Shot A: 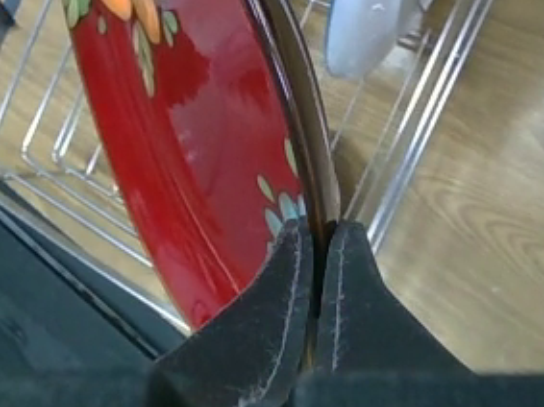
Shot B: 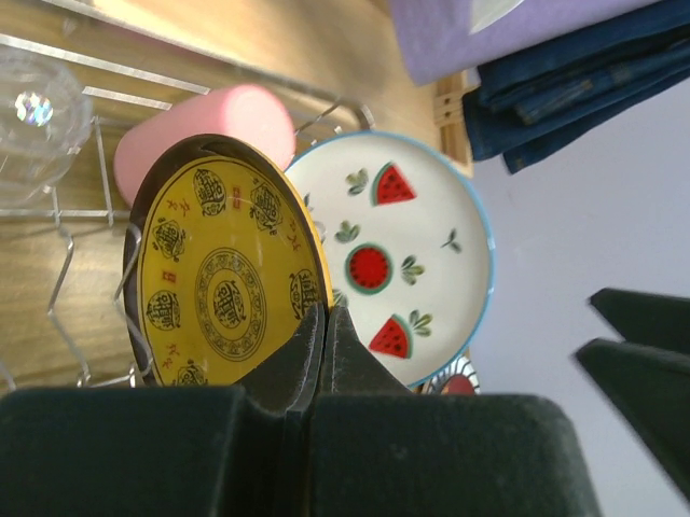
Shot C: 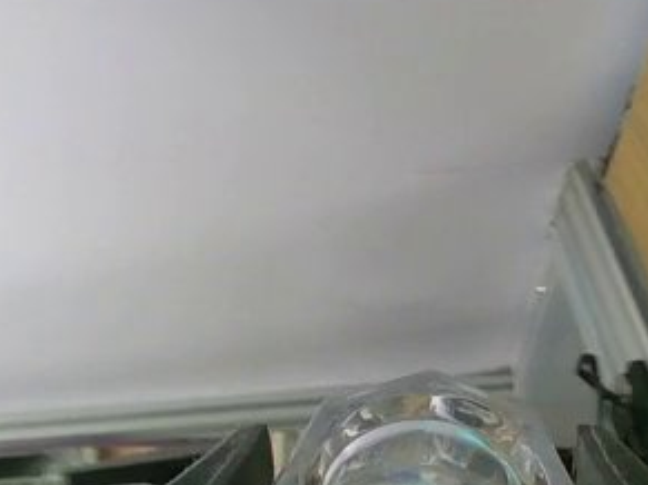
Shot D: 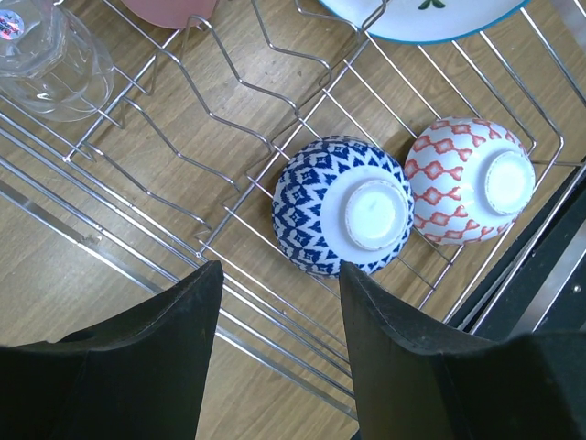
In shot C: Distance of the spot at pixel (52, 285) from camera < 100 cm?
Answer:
Yes
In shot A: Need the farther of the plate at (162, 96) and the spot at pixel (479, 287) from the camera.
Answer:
spot at pixel (479, 287)
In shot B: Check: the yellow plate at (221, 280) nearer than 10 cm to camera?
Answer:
No
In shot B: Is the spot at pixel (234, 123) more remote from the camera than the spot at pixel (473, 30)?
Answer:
No
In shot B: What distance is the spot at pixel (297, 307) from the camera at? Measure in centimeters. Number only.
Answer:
17.0
